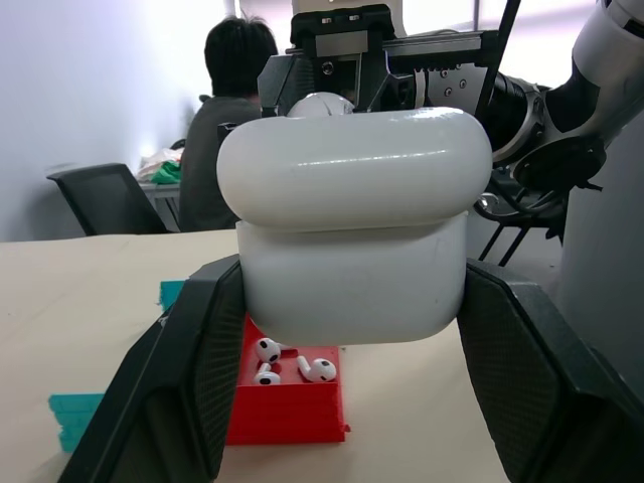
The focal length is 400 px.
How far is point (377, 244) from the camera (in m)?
0.081
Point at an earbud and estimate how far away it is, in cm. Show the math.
Position in the image: (320, 371)
Edges: (299, 368), (336, 372)
Apparent size = √((336 − 299)² + (372 − 368)²) = 37 px
Physical size ≈ 2.6 cm
Depth = focal length × physical size ÷ apparent size = 400 × 2.6 ÷ 37 = 28.1 cm
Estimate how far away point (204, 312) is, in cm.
7.0
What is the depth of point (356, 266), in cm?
8.2
